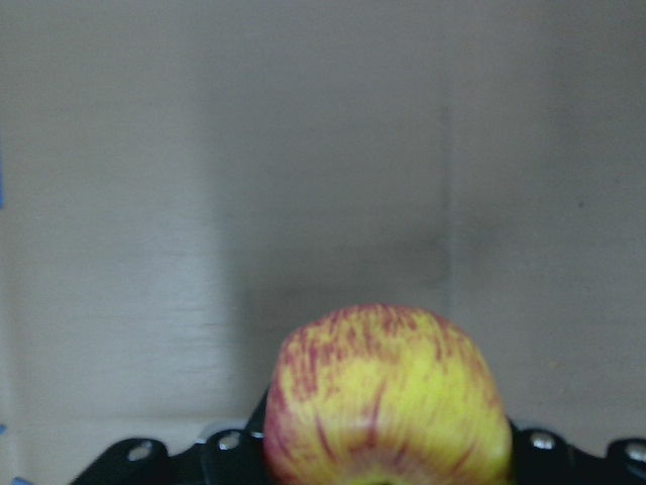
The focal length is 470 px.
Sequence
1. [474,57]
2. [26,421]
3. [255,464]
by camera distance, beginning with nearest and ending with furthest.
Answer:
[255,464] → [474,57] → [26,421]

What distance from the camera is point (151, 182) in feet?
0.718

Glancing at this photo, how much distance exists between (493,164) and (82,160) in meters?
0.189

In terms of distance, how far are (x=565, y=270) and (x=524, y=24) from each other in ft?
0.352

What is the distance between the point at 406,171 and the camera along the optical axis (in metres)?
0.208

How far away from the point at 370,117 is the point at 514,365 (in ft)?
0.421

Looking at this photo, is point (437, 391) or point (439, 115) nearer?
point (437, 391)

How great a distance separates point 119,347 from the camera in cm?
22.8

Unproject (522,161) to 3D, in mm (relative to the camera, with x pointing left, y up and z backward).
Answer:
(-86, 36, -204)

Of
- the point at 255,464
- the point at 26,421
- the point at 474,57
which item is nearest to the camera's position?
the point at 255,464

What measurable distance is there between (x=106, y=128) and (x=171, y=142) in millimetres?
32

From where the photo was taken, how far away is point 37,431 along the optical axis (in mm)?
236

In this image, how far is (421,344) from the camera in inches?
4.52

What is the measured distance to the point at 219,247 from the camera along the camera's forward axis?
0.717 feet

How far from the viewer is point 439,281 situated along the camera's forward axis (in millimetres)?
211

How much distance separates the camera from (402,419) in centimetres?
10.4

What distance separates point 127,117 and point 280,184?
0.078m

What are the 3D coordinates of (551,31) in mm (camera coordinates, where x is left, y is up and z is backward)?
(-96, 90, -198)

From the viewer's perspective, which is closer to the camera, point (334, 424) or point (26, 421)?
point (334, 424)

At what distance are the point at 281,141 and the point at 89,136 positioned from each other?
0.299ft

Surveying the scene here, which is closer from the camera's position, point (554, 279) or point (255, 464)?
point (255, 464)

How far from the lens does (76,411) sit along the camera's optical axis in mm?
233

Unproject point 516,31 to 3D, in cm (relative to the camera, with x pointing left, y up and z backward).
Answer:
(-8.1, 9.1, -19.9)
